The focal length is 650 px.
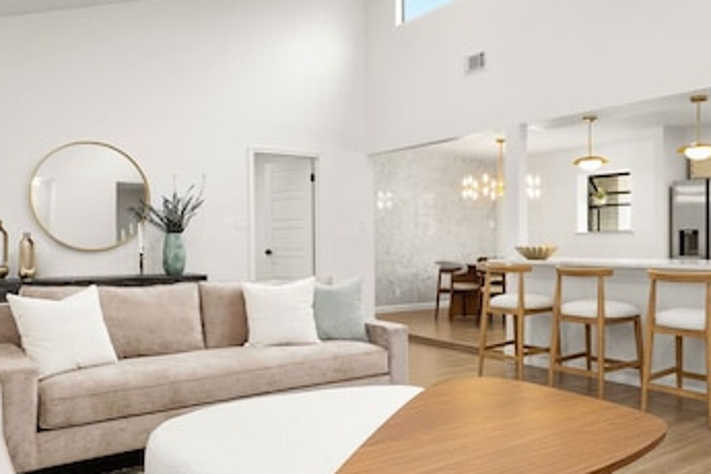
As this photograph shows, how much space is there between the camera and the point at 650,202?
25.0 feet

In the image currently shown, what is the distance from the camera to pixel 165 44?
619 cm

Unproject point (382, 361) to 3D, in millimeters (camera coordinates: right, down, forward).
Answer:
(163, 724, 3773)

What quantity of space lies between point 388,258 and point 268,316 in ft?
18.3

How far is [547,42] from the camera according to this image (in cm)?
512

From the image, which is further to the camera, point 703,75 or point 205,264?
point 205,264

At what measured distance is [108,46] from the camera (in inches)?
234

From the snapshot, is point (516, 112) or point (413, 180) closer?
point (516, 112)

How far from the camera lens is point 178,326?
145 inches

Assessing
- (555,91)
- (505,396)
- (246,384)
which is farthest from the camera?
(555,91)

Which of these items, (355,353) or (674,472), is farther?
(355,353)

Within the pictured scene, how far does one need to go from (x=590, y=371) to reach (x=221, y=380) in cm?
237

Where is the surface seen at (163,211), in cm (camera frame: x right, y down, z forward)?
(-172, -23, 609)

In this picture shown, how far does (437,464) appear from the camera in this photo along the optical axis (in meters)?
1.75

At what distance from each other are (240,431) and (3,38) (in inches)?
186

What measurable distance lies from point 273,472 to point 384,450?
0.33 m

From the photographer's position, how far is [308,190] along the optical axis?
23.1ft

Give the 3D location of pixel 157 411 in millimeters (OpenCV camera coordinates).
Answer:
(-906, 808, 3092)

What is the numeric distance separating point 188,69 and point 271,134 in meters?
0.99

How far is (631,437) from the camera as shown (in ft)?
6.35

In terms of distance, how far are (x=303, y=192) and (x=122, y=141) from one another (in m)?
1.91

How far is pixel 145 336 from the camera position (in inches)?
141

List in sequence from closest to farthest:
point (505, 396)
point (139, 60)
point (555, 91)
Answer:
point (505, 396) < point (555, 91) < point (139, 60)
